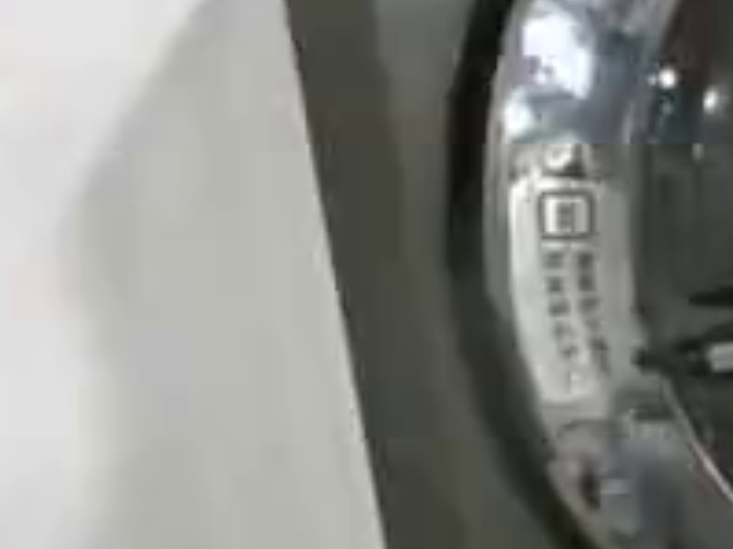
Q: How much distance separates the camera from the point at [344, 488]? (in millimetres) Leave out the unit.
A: 1246
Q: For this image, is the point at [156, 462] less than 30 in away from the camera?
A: No.
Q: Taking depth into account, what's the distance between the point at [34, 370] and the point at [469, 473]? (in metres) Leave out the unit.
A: 0.735
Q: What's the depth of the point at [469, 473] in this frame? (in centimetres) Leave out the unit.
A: 59.0
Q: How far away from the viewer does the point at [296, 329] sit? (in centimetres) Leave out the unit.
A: 123.7
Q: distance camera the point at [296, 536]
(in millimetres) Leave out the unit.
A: 1249
